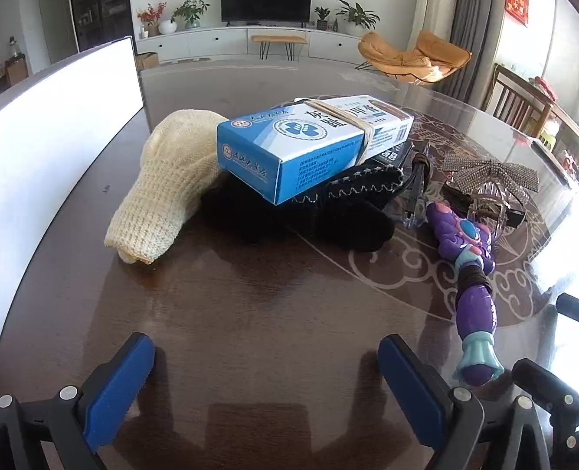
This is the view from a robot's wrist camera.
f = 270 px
| depth at the spot at pixel column 197, row 380 | 95 millimetres |
| depth at the spot at pixel column 194, row 296 | 121 millimetres |
| depth at the spot at pixel column 267, row 411 | 90 millimetres |
| depth at the spot at pixel column 343, row 139 | 114 millimetres |
| depth at the spot at pixel column 358, row 457 | 79 millimetres |
| depth at the spot at pixel column 281, row 390 | 97 millimetres |
| distance from camera to the spot at pixel column 237, row 54 | 2175 millimetres |
